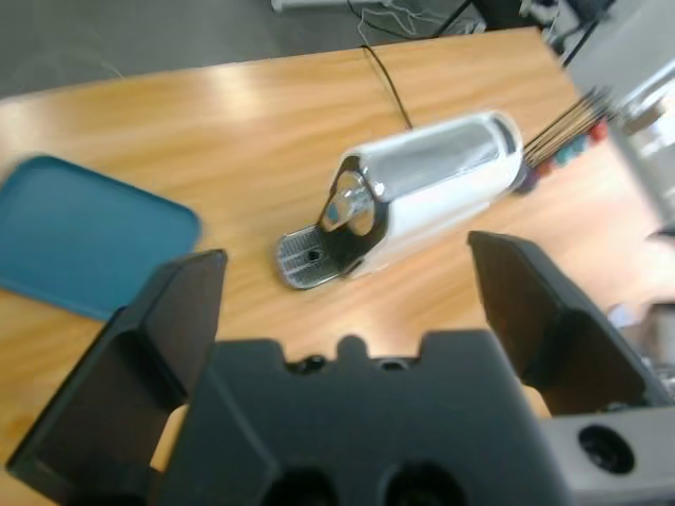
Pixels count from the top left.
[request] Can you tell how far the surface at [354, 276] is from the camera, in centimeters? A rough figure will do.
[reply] 46 centimeters
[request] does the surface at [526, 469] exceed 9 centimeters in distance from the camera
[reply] No
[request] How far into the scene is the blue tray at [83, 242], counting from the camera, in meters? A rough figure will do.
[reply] 0.38 meters
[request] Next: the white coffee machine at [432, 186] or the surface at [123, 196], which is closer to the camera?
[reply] The white coffee machine at [432, 186]
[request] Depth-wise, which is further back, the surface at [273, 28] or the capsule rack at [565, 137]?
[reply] The surface at [273, 28]
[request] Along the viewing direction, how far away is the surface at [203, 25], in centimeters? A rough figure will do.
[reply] 143 centimeters
